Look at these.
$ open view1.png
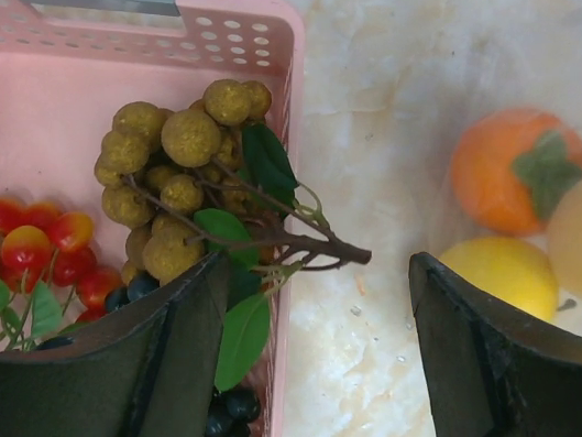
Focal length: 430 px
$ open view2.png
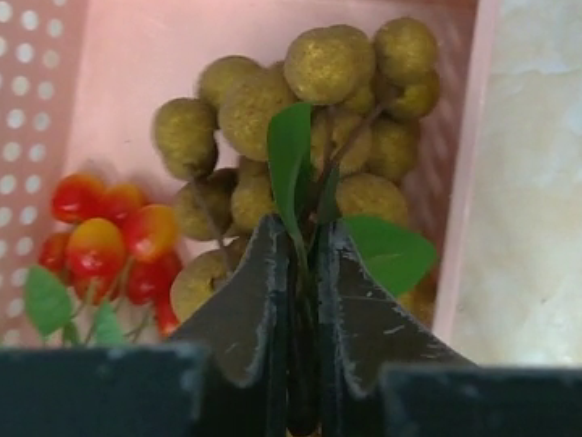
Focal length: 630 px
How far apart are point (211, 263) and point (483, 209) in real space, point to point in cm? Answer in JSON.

{"estimate_cm": 11.8}

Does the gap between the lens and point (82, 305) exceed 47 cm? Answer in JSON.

{"estimate": false}

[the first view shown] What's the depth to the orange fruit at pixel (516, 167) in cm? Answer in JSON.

{"estimate_cm": 23.3}

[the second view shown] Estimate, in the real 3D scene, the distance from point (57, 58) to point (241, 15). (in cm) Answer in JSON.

{"estimate_cm": 9.1}

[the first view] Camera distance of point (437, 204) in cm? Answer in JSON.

{"estimate_cm": 29.9}

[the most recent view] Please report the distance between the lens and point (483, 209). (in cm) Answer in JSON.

{"estimate_cm": 25.7}

